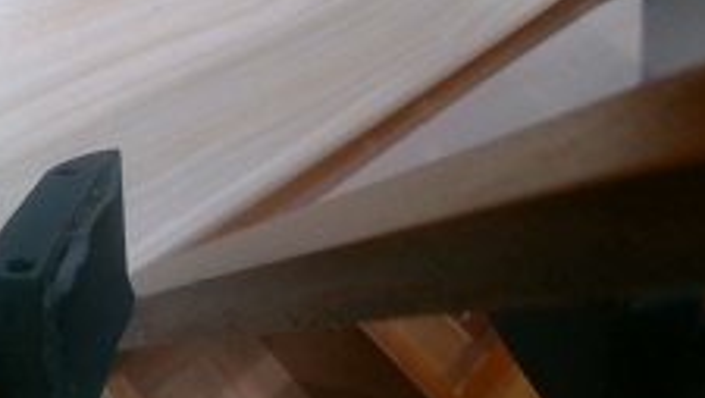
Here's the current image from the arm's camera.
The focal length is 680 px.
Is pixel (x=271, y=1) or is pixel (x=142, y=117) the farther one from the camera?
A: pixel (x=271, y=1) B: pixel (x=142, y=117)

A

Is pixel (x=183, y=98) or is pixel (x=283, y=293) the farther one from the camera?
A: pixel (x=283, y=293) B: pixel (x=183, y=98)

B

What's the camera's distance to pixel (x=255, y=192)?
A: 10 inches B: 22 inches

A

Depth reading at pixel (x=352, y=365)?
A: 34 inches B: 18 inches C: 5 inches D: 9 inches

D

Let me know the depth of pixel (x=26, y=48).
A: 10 inches B: 17 inches C: 31 inches D: 6 inches

A

